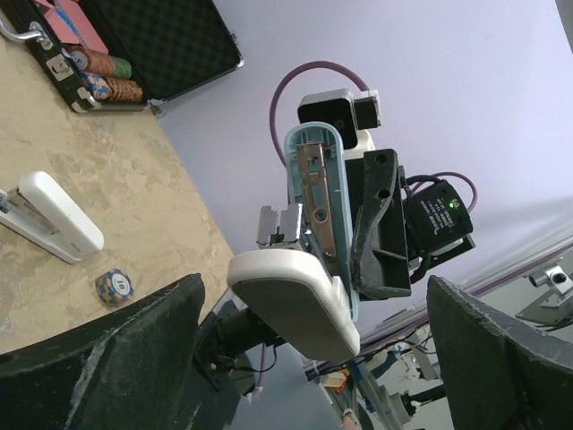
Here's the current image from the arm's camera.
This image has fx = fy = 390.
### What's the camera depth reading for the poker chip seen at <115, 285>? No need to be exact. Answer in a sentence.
The distance between the lens and the poker chip seen at <115, 285> is 0.43 metres.

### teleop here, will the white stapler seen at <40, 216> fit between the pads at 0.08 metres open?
Yes.

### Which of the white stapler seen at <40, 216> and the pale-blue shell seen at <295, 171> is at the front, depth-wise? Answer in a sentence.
Weighing the white stapler seen at <40, 216> against the pale-blue shell seen at <295, 171> for camera distance, the nearer is the pale-blue shell.

